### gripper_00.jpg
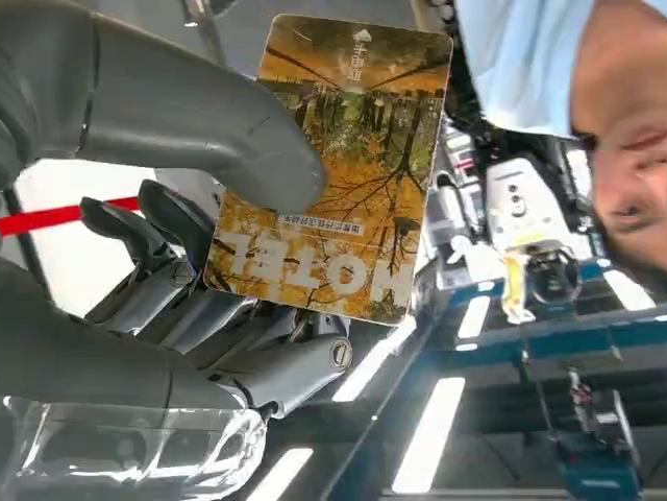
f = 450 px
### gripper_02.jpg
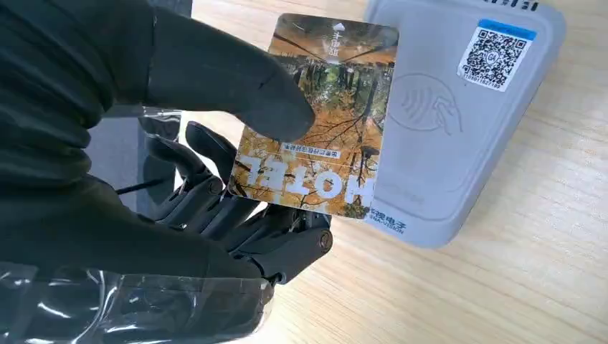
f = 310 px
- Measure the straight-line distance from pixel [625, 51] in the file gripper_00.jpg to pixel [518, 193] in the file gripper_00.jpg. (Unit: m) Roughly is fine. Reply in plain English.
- Close to 1.2 metres.
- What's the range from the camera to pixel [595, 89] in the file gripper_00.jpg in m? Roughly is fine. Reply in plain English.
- Somewhere near 0.6 metres.
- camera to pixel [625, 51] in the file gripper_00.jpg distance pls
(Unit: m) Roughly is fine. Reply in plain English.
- I'd estimate 0.6 metres.
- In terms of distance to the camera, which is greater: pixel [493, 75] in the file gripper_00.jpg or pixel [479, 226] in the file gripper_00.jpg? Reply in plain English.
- Pixel [479, 226] in the file gripper_00.jpg, by depth.
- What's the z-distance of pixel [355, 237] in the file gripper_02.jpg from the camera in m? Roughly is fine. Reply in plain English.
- About 0.2 metres from the camera.
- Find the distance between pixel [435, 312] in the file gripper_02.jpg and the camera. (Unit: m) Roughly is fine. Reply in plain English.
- 0.2 metres or so.
